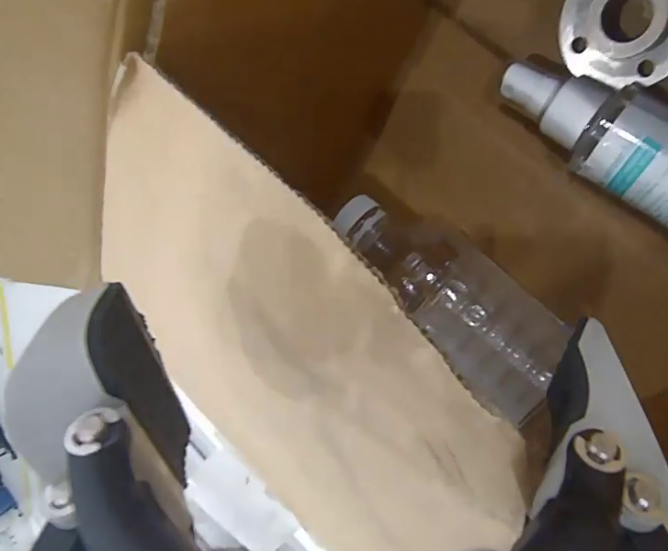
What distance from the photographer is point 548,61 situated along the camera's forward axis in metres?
0.20

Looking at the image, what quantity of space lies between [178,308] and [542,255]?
18.6 centimetres

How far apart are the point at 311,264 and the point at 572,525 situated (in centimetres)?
8.4

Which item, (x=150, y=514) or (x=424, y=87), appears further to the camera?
(x=424, y=87)

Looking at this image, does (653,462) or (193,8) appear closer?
(653,462)

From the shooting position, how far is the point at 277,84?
0.19 meters

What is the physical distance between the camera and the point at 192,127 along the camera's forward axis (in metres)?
0.13

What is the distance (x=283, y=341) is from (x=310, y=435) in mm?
38

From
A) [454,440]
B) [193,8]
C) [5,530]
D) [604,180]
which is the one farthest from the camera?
[5,530]

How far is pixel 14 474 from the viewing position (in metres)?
4.68

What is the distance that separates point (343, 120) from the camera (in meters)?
0.24

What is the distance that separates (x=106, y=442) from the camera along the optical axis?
7.6 cm

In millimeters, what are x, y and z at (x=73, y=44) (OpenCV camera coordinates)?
(-80, -71, 138)

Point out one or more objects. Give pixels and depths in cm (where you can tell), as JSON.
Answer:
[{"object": "metal flange", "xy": [630, 26], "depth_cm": 17.3}, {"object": "clear plastic bottle", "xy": [466, 317]}]

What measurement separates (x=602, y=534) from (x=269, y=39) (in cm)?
18.1

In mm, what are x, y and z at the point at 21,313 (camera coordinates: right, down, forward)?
(-1918, 232, 2709)

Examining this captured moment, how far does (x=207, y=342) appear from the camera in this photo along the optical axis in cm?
16.9

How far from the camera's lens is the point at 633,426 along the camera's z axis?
0.270ft
